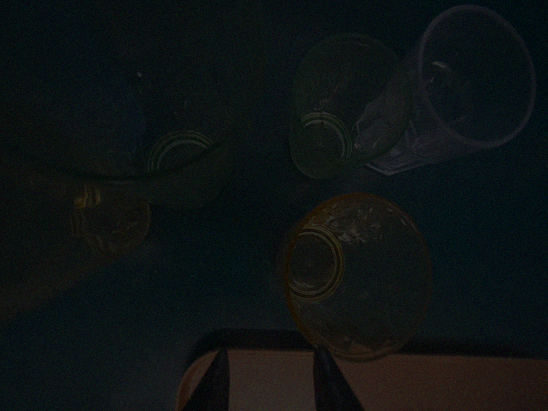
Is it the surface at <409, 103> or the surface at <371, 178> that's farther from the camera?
The surface at <371, 178>
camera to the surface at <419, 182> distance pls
About 23.7 cm
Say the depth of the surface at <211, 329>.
About 18.7 cm
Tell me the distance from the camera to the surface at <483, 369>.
About 22.1 cm
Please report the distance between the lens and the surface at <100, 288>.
About 17.7 cm
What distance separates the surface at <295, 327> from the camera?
About 19.8 cm
